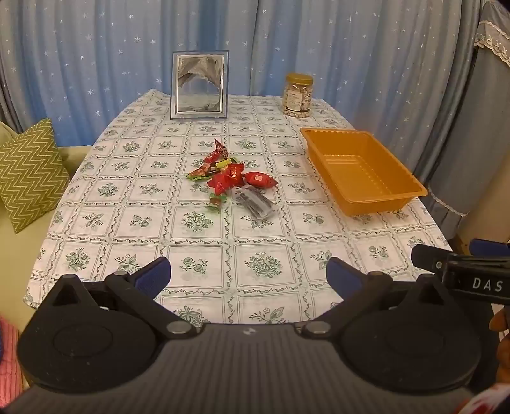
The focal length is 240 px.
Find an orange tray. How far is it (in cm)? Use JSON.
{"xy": [365, 178], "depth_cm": 51.9}
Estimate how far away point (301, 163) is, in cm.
54.3
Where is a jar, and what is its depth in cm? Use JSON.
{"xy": [296, 101], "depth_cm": 72.0}
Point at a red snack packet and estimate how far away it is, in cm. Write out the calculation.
Position in the image: (261, 180)
Edge pixels: (244, 177), (277, 183)
Span in pixels = sqrt((277 - 244)^2 + (183 - 177)^2) = 34 px
Real span ≈ 6.5 cm
Depth = focal length * real span / span in pixels = 240 * 6.5 / 34 = 45.9 cm
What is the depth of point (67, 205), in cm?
38.6
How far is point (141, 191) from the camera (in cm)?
43.6
